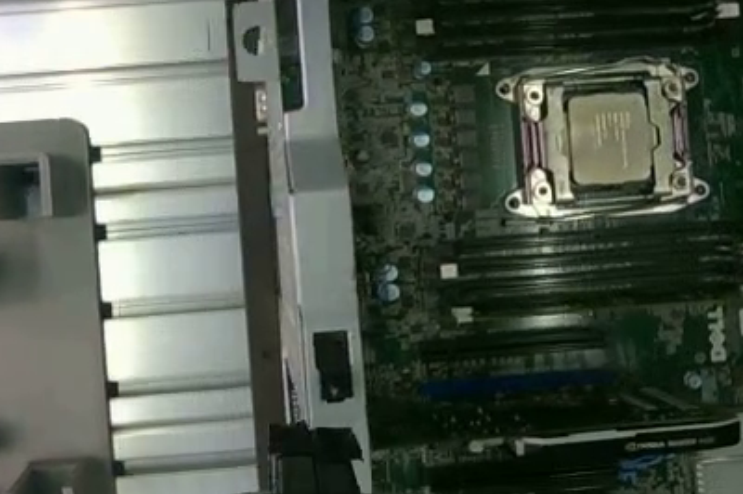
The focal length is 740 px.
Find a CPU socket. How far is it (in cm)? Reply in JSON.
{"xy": [604, 129], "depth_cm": 35.5}
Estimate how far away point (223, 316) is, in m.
0.372
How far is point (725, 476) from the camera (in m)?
0.349
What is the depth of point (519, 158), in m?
0.360
